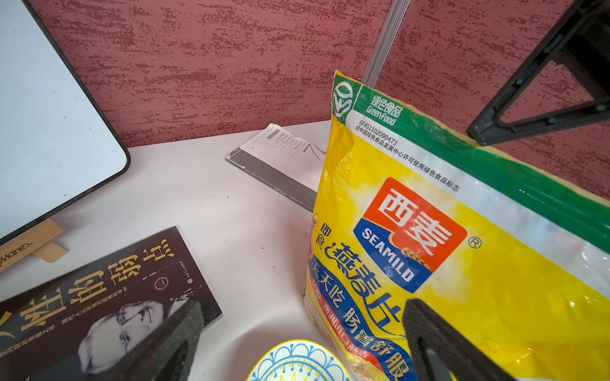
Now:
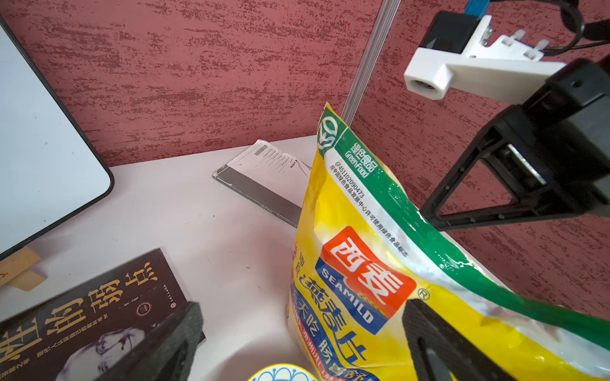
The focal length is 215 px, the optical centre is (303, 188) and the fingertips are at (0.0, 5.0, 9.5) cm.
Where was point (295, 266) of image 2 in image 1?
[315, 239]
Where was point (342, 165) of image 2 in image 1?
[367, 122]
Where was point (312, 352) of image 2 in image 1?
[333, 325]
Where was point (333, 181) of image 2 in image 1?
[361, 140]
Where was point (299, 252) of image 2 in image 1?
[320, 223]
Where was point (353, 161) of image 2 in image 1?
[377, 114]
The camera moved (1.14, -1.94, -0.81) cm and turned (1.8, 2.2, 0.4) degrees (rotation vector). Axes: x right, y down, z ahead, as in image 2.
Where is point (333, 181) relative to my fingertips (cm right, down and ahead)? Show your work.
Same point in image 1: (361, 140)
Lens distortion: small, but non-square pixels can throw off triangulation
Estimated depth ≈ 15.2 cm
Right of the camera = (x − centre x) × depth ÷ focal length = (333 − 303) × 15.2 ÷ 215 = 2.1 cm
Down from the camera = (y − centre y) × depth ÷ focal length = (181 − 188) × 15.2 ÷ 215 = -0.5 cm
From the fingertips = (right, down, depth) − fingertips = (2.1, -0.5, 15.2) − (0.0, 5.0, 9.5) = (2.1, -5.5, 5.7) cm
Between the fingers? no
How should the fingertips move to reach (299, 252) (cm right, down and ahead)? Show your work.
Same point in image 1: (320, 223)
Lens distortion: small, but non-square pixels can throw off triangulation
Estimated depth ≈ 20.3 cm
Right of the camera ≈ -0.3 cm
Down from the camera ≈ 5.6 cm
From the fingertips = (right, down, depth) − fingertips = (-0.3, 5.6, 20.3) − (0.0, 5.0, 9.5) = (-0.3, 0.6, 10.8) cm
Between the fingers? no
